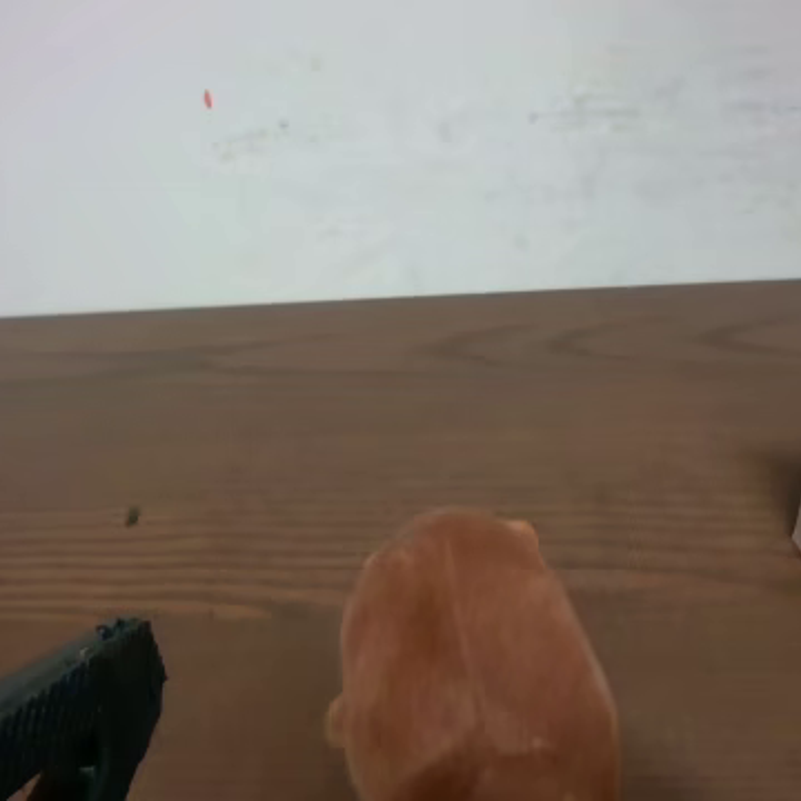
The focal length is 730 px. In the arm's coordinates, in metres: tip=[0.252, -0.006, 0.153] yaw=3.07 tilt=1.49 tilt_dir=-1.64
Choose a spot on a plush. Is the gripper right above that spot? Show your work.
Plush: at (472, 715)
Spot straight below the gripper: below the picture
Offset right in the picture ≈ -0.009 m
Offset up in the picture ≈ 0.064 m
Picture right, in the arm's axes = (cos(yaw), sin(yaw)) = (cos(3.07), sin(3.07)) = (-0.997, 0.072)
Picture up, in the arm's axes = (-sin(yaw), cos(yaw)) = (-0.072, -0.997)
Move = offset right · picture right + offset up · picture up = -0.009 · (-0.997, 0.072) + 0.064 · (-0.072, -0.997) = (0.004, -0.064) m
Target = tip + move = (0.252, -0.006) + (0.004, -0.064) = (0.256, -0.070) m
Distance to move = √(0.004² + (-0.064)²) = 0.064 m
Lined up (within 0.02 m)? 0.064 ≥ 0.02, so no
